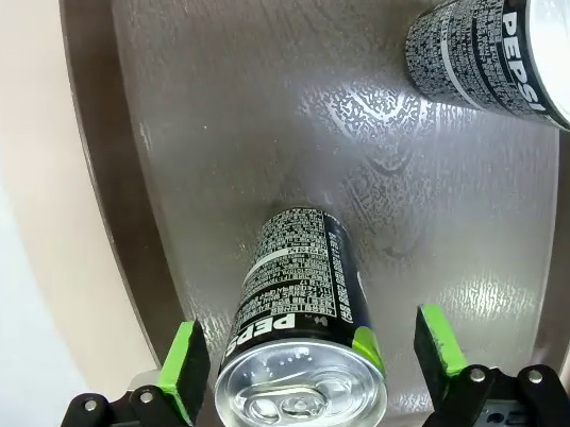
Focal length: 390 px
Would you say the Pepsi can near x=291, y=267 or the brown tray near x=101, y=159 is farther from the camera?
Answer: brown tray
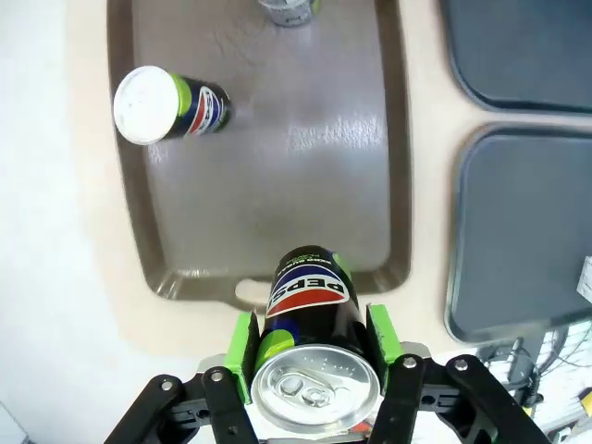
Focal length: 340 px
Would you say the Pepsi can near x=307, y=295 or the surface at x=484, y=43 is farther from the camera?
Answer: surface at x=484, y=43
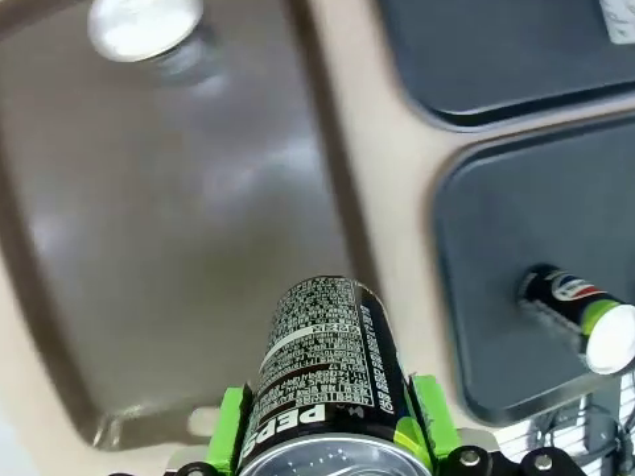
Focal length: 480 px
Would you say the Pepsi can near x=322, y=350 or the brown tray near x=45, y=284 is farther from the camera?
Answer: brown tray
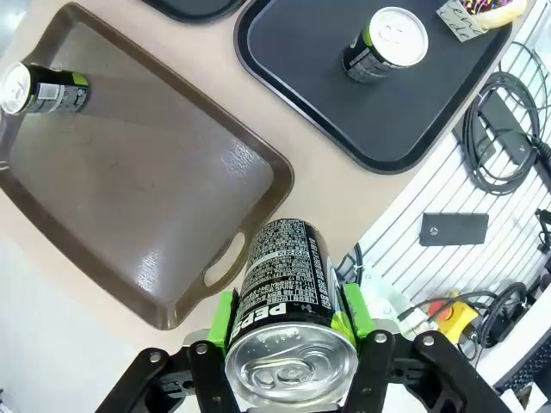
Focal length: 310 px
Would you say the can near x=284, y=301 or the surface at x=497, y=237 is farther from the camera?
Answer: surface at x=497, y=237
